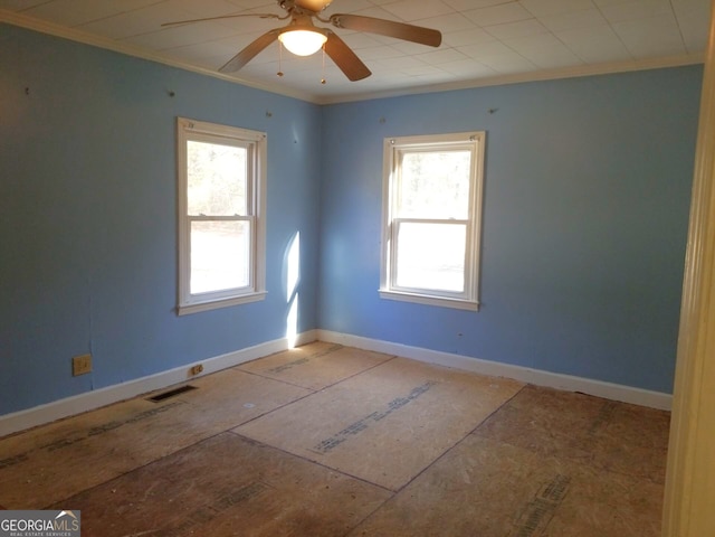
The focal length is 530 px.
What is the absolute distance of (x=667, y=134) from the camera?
374 centimetres

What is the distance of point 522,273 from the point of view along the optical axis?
14.5ft

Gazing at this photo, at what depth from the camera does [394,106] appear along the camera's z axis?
4941mm

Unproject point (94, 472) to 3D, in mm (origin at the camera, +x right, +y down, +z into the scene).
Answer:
(-1411, 1094, 2830)

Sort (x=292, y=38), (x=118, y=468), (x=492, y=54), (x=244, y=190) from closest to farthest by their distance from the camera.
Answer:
(x=292, y=38) → (x=118, y=468) → (x=492, y=54) → (x=244, y=190)

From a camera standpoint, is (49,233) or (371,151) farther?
(371,151)

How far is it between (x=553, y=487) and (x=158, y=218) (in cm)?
320

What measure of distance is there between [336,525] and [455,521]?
0.56 m

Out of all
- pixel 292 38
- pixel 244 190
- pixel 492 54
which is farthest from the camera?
pixel 244 190

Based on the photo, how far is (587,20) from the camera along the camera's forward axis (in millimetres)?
2967

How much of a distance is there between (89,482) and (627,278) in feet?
12.4

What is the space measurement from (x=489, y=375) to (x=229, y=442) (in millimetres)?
2378

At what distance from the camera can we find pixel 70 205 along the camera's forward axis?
11.3 feet

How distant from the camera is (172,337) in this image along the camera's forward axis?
418cm

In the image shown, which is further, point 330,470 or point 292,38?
point 330,470

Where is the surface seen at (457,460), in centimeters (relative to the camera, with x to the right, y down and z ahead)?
(59, 112, 310)

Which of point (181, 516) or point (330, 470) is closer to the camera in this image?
point (181, 516)

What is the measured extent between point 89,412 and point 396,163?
10.7 ft

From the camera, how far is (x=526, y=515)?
2.57m

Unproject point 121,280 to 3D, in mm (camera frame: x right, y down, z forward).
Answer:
(-1693, 84, 3779)

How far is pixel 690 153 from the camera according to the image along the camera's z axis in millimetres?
3670

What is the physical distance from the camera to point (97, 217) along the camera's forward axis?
3.60m

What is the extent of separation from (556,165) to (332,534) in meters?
3.18
